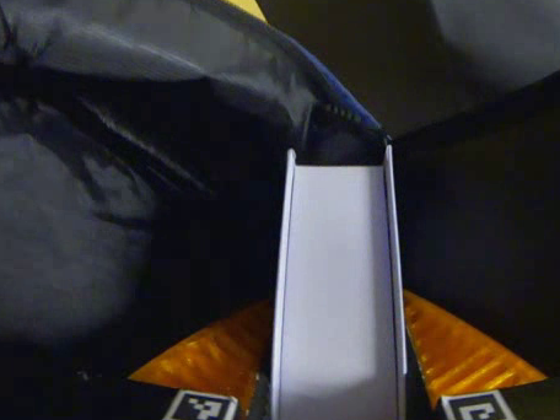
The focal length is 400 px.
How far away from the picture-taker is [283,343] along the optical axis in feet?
0.355

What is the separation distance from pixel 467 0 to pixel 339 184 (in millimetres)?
393

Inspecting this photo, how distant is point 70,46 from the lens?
0.094 m

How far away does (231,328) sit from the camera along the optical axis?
0.121 meters

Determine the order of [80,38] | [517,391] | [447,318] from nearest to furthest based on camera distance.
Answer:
1. [517,391]
2. [80,38]
3. [447,318]

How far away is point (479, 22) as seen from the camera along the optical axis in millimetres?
377

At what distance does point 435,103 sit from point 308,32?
211 millimetres

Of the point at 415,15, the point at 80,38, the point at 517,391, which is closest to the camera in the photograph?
the point at 517,391

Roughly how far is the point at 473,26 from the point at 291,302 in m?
0.449

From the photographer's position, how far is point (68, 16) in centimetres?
8.7

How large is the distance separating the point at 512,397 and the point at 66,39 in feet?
0.500

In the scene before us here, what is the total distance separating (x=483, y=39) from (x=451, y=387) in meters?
0.475

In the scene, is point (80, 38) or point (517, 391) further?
point (80, 38)

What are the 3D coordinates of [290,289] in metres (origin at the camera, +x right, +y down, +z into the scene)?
(0.003, 0.028, 0.118)

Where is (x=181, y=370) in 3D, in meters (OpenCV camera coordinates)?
(-0.028, 0.050, 0.097)

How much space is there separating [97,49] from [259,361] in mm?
111

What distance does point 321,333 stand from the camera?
4.26 inches

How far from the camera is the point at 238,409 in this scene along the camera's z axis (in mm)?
78

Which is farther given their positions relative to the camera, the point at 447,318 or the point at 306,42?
the point at 306,42

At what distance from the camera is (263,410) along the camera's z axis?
0.295ft

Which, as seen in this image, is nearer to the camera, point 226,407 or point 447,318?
point 226,407

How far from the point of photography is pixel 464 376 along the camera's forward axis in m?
0.086

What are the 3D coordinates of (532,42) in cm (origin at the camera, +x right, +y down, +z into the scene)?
(32.4, -23.6, 38.5)
